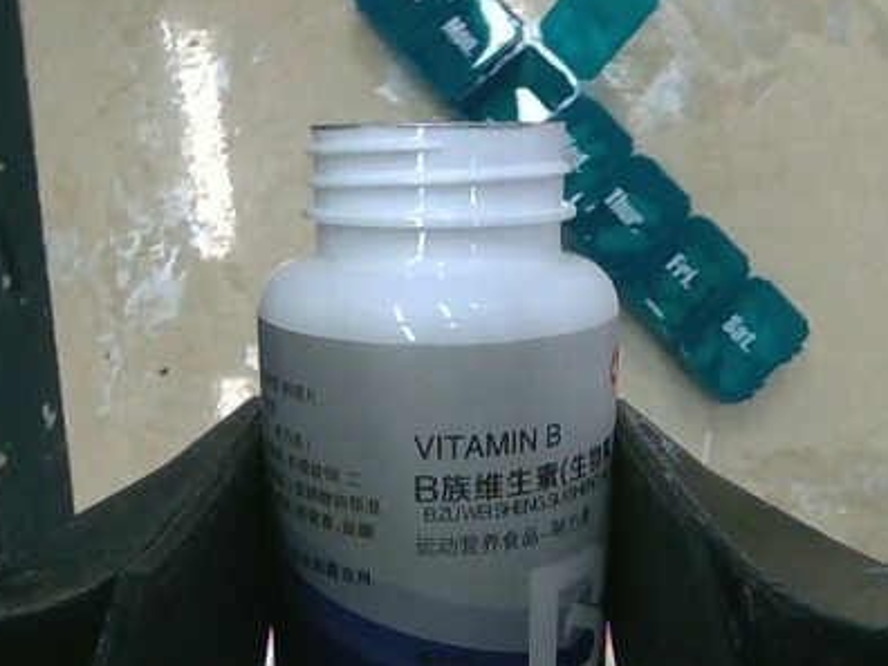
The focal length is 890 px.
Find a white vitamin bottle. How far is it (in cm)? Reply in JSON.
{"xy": [440, 353], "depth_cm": 10.2}
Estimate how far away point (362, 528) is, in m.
0.107
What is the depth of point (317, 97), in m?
0.333
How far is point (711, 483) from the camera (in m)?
0.106
